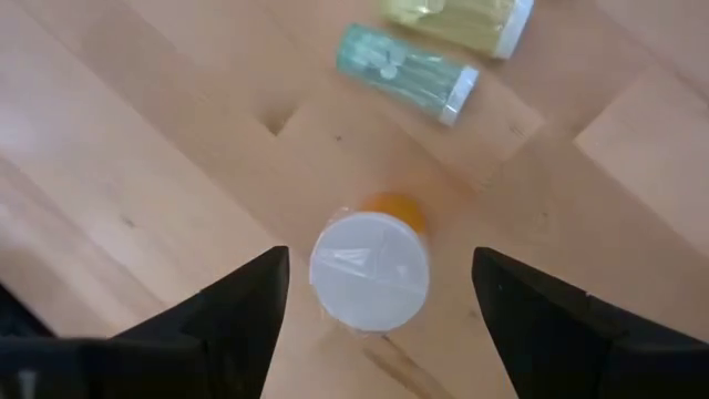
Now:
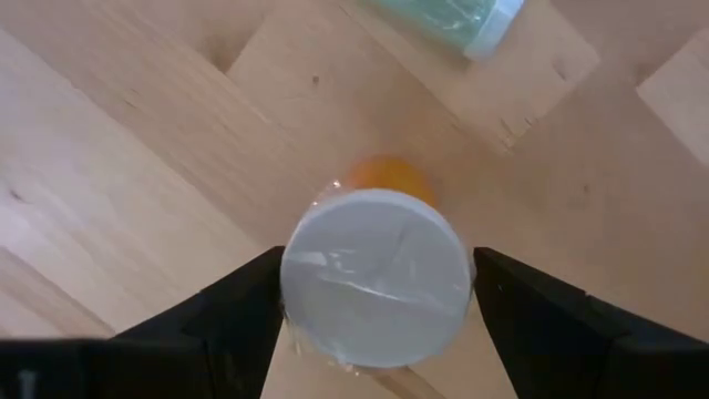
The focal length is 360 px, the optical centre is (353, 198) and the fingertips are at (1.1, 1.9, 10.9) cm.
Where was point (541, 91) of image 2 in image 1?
[502, 144]
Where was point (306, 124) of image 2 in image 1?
[331, 169]
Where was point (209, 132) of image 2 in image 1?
[264, 175]
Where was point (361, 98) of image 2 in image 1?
[371, 151]
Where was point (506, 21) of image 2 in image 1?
[461, 101]
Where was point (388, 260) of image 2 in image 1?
[375, 257]
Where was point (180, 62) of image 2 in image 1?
[245, 128]
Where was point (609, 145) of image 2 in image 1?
[558, 182]
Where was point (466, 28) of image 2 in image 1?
[436, 104]
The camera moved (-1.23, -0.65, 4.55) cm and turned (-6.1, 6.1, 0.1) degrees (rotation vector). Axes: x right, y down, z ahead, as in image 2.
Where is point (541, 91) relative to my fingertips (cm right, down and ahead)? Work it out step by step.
In image 1: (502, 144)
Lens distortion: small
Without the rotation = (502, 144) rotated by (6.1, -6.1, -0.1) degrees = (461, 107)
Parallax in x = 461 − 541 = -80 px
Pixels from centre = 461 − 353 = 108 px
Depth = (focal length × move right − pixels from centre × move ahead) / parallax = (360 × (-1.23) − 108 × 4.55) / (-80) = (-442.8 − 491.4) / (-80) = -934.2 / (-80) = 11.7 cm
Right of the camera = (x − centre x) × depth / focal length = (541 − 353) × 11.7 / 360 = 6.1 cm
Down from the camera = (y − centre y) × depth / focal length = (91 − 198) × 11.7 / 360 = -3.5 cm
Offset = (right, down, depth) − fingertips = (6.1, -3.5, 11.7) − (1.1, 1.9, 10.9) = (5.0, -5.4, 0.8) cm
Is that point where the fingertips would close? no
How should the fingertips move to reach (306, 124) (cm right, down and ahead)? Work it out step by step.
In image 1: (331, 169)
Lens distortion: small, but the parallax is too slight for a reliable depth
Estimated depth ≈ 13.1 cm
Right of the camera = (x − centre x) × depth / focal length = (306 − 353) × 13.1 / 360 = -1.7 cm
Down from the camera = (y − centre y) × depth / focal length = (124 − 198) × 13.1 / 360 = -2.7 cm
Offset = (right, down, depth) − fingertips = (-1.7, -2.7, 13.1) − (1.1, 1.9, 10.9) = (-2.8, -4.6, 2.2) cm
Is that point where the fingertips would close? no
